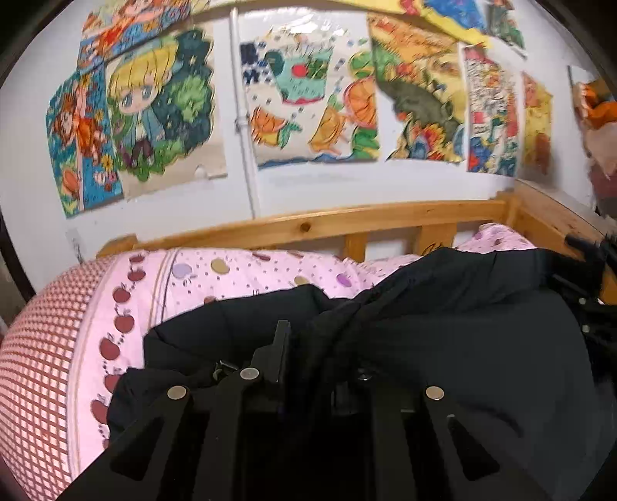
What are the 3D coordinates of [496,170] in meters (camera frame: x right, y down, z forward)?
(0.567, -0.289, 0.489)

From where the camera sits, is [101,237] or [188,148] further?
[101,237]

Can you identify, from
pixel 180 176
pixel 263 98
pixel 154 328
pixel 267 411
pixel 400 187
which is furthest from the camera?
pixel 400 187

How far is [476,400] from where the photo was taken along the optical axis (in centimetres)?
8.6

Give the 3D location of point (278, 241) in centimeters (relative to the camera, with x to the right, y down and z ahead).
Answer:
(-5.0, -5.1, 45.8)

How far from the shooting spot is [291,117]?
15.21 inches

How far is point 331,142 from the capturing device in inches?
16.71

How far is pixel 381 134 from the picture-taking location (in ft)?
1.40

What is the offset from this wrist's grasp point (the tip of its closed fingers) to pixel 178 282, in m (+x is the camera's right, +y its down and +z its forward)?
(-0.111, -0.022, 0.059)

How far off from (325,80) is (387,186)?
0.884ft

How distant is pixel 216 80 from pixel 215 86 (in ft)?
0.04

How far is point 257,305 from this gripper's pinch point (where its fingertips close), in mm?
67

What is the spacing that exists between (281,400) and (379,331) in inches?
2.65

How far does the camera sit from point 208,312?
0.16 m

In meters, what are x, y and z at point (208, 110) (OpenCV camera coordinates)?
(-0.181, -0.298, 0.349)

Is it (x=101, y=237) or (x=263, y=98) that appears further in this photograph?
(x=101, y=237)

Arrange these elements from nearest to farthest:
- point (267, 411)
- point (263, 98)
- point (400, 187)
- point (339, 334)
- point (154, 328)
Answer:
point (267, 411), point (339, 334), point (154, 328), point (263, 98), point (400, 187)

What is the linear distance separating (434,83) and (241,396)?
625mm

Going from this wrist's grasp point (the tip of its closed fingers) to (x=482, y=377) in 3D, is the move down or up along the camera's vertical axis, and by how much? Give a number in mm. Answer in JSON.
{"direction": "down", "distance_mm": 23}

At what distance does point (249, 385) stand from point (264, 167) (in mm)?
439

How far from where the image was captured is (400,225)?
47.6cm

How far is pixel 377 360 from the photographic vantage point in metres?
0.11

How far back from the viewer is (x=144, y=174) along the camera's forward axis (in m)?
0.39

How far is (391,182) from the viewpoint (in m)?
0.49

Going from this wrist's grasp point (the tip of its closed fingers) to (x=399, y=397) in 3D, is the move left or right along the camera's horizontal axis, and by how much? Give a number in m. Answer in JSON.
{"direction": "right", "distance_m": 0.031}

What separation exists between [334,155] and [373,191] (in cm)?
12.0

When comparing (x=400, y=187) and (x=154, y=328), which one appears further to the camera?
(x=400, y=187)
